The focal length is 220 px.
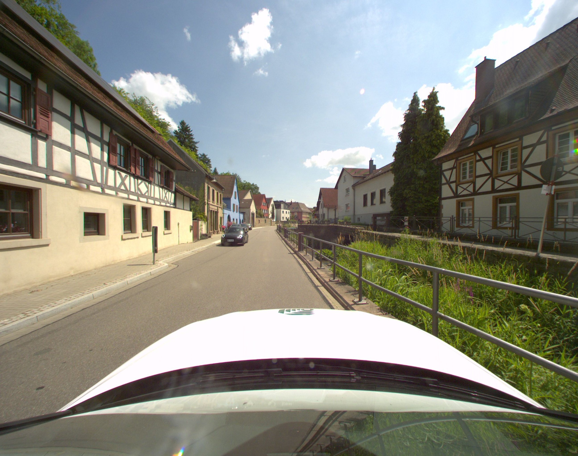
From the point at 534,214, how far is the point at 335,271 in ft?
38.7

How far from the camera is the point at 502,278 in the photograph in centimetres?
508

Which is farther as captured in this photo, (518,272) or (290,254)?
(290,254)

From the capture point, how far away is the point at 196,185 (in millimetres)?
24202

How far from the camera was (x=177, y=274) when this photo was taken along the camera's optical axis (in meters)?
7.07

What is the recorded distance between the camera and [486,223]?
510 inches

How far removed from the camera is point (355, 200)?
3524 centimetres

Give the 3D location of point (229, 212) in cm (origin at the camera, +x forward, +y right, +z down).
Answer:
(4126, -1215, -264)

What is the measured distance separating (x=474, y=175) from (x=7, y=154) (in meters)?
19.8

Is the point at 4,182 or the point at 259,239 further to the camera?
the point at 259,239

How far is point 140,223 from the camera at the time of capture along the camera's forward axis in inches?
389

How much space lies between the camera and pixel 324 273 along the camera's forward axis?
22.6 ft

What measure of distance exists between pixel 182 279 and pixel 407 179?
2033 cm

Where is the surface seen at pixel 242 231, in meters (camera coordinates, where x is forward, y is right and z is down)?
(18.53, -4.34, 0.38)

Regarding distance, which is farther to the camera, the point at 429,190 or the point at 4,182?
the point at 429,190

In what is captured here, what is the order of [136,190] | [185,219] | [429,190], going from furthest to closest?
[429,190], [185,219], [136,190]

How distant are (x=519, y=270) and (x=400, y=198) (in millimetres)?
16312

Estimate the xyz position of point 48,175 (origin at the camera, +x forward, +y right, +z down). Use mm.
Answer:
(5626, -6356, -1328)

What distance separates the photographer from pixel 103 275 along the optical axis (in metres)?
6.18

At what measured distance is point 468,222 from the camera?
14.2 m

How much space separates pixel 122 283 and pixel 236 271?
3.10 m

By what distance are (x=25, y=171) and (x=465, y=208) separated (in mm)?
20087

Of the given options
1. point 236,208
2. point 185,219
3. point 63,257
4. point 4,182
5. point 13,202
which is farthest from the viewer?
point 236,208
